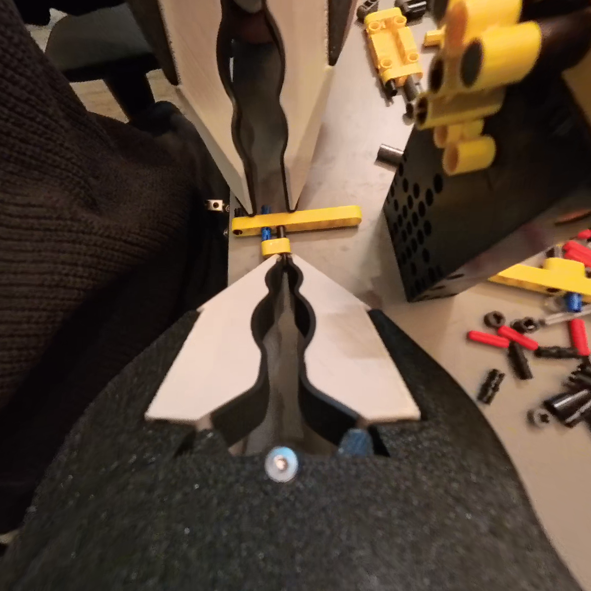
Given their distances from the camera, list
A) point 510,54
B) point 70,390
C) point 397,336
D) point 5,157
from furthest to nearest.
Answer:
point 70,390, point 5,157, point 397,336, point 510,54

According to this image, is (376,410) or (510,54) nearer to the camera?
(510,54)

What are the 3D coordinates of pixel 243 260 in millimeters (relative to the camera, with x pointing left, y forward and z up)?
(29, 157, 20)

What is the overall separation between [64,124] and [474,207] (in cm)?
21.2

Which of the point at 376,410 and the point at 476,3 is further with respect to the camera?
the point at 376,410

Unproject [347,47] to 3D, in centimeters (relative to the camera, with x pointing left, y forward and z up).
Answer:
(-3.5, 18.5, 16.6)

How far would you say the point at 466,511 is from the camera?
0.159 feet

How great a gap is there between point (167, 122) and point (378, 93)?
261mm

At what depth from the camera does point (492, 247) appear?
0.07 m

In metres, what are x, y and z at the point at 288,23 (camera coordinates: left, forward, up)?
(0.003, 0.108, 0.107)

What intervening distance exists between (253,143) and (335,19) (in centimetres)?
8.0

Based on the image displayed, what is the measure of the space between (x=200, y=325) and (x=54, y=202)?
0.12 meters

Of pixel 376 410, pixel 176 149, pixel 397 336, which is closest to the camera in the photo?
pixel 376 410

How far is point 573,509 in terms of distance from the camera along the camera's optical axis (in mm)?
120

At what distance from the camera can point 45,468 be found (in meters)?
0.19

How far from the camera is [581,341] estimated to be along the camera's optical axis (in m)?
0.13

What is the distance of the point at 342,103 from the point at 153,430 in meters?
0.20

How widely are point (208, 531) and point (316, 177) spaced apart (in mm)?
162

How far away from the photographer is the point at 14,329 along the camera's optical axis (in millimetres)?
129

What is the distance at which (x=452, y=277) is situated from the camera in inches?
4.00

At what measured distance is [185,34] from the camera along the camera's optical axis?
0.11m

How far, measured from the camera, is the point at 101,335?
18.3cm

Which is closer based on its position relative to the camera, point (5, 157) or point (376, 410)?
point (376, 410)
